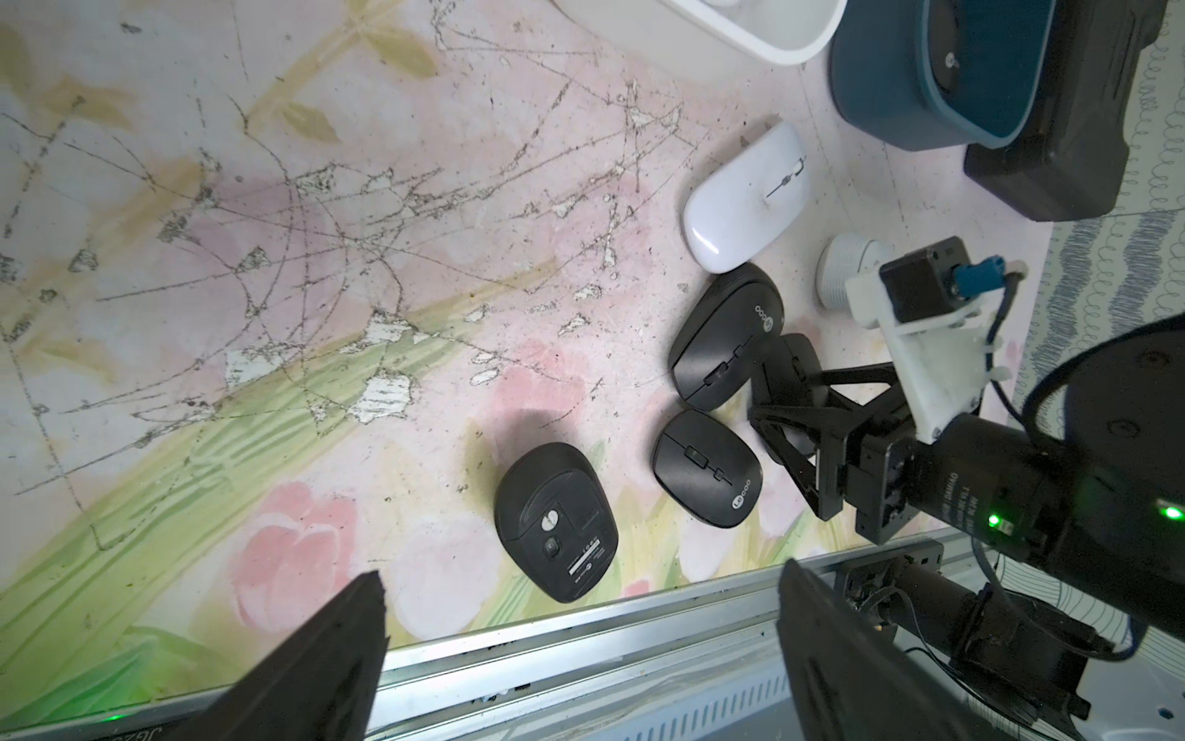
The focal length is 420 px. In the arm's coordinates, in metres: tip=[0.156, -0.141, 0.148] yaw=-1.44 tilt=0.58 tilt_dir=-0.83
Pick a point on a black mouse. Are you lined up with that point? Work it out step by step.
Black mouse: at (730, 330)
Going straight down, the gripper lands at: (457, 428)
Offset right in the picture ≈ 0.162 m
Offset up in the picture ≈ 0.043 m
Picture right, in the arm's axes = (cos(yaw), sin(yaw)) = (cos(-1.44), sin(-1.44)) = (0.130, -0.991)
Picture up, in the arm's axes = (-sin(yaw), cos(yaw)) = (0.991, 0.130)
Move = offset right × picture right + offset up × picture up = 0.162 × (0.130, -0.991) + 0.043 × (0.991, 0.130) = (0.064, -0.155) m
Goal = tip + move = (0.156, -0.141) + (0.064, -0.155) = (0.220, -0.296) m
Length of the move = √(0.064² + (-0.155)²) = 0.168 m
Lined up (within 0.02 m)? 0.168 ≥ 0.02, so no
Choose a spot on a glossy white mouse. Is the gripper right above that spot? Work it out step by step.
Glossy white mouse: at (755, 194)
Going straight down, the gripper lands at: (457, 428)
Offset right in the picture ≈ 0.176 m
Offset up in the picture ≈ 0.120 m
Picture right, in the arm's axes = (cos(yaw), sin(yaw)) = (cos(-1.44), sin(-1.44)) = (0.130, -0.991)
Picture up, in the arm's axes = (-sin(yaw), cos(yaw)) = (0.991, 0.130)
Move = offset right × picture right + offset up × picture up = 0.176 × (0.130, -0.991) + 0.120 × (0.991, 0.130) = (0.142, -0.159) m
Goal = tip + move = (0.156, -0.141) + (0.142, -0.159) = (0.298, -0.300) m
Length of the move = √(0.142² + (-0.159)²) = 0.213 m
Lined up (within 0.02 m)? 0.213 ≥ 0.02, so no
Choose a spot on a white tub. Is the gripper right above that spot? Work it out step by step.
White tub: at (726, 32)
Going straight down, the gripper lands at: (457, 428)
Offset right in the picture ≈ 0.106 m
Offset up in the picture ≈ 0.168 m
Picture right, in the arm's axes = (cos(yaw), sin(yaw)) = (cos(-1.44), sin(-1.44)) = (0.130, -0.991)
Picture up, in the arm's axes = (-sin(yaw), cos(yaw)) = (0.991, 0.130)
Move = offset right × picture right + offset up × picture up = 0.106 × (0.130, -0.991) + 0.168 × (0.991, 0.130) = (0.180, -0.083) m
Goal = tip + move = (0.156, -0.141) + (0.180, -0.083) = (0.336, -0.224) m
Length of the move = √(0.180² + (-0.083)²) = 0.198 m
Lined up (within 0.02 m)? 0.198 ≥ 0.02, so no
